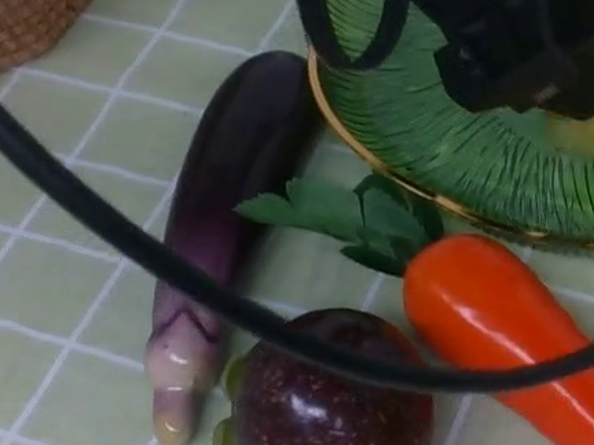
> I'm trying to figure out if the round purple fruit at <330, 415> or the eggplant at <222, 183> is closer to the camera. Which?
The round purple fruit is closer to the camera.
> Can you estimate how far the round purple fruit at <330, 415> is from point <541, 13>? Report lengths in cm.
Approximately 13.1 centimetres.
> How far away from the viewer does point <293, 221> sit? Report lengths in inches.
That's 17.0 inches.
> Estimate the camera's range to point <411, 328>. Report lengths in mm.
About 440 millimetres from the camera.
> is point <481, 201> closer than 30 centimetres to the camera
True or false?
false
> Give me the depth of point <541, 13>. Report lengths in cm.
Approximately 35.6 centimetres.
